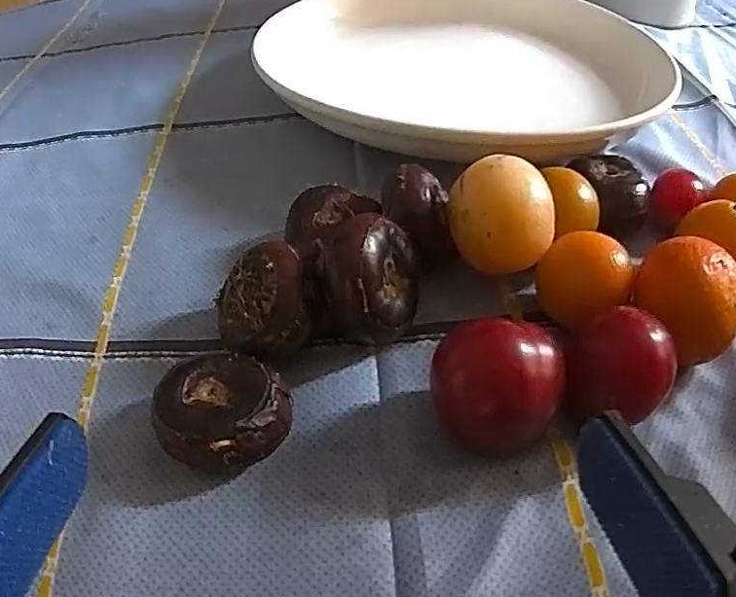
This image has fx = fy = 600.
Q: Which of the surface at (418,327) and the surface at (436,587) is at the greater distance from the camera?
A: The surface at (418,327)
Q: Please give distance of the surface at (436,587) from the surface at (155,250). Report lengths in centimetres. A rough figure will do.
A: 18 cm
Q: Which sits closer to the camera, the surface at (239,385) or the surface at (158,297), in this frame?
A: The surface at (239,385)
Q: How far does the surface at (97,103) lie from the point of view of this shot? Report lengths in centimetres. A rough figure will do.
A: 36 cm
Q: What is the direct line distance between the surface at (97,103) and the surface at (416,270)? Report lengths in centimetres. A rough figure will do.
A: 27 cm
